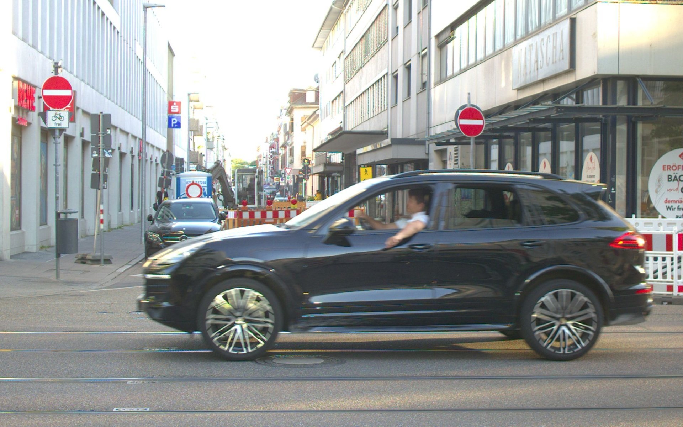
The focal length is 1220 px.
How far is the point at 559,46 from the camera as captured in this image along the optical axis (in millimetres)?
25544

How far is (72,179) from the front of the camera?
3245cm

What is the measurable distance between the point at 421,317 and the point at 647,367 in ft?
6.68

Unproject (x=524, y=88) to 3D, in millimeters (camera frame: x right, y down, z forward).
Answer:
(4450, -2891, 29283)

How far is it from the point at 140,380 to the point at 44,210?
19.7 metres

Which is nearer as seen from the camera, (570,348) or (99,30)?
(570,348)

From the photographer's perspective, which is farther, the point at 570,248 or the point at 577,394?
the point at 570,248

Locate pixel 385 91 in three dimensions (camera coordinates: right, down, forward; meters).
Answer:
(2.37, -5.98, 62.43)

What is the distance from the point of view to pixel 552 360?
11092mm

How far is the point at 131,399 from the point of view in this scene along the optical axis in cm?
892

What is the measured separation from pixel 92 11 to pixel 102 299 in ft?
67.5

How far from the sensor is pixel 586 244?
1095cm

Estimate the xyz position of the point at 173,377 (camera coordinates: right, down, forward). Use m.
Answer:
(-1.36, 1.37, 10.02)

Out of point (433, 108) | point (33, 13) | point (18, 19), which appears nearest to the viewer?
point (18, 19)

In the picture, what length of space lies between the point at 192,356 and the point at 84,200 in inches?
1017

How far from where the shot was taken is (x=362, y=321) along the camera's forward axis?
10885mm

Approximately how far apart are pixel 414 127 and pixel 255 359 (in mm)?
39249

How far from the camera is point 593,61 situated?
2343cm

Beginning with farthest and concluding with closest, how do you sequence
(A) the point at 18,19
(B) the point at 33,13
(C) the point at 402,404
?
(B) the point at 33,13
(A) the point at 18,19
(C) the point at 402,404

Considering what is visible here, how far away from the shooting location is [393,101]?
57985mm

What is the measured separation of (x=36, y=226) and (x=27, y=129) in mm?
2268

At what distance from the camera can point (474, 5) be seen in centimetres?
3605
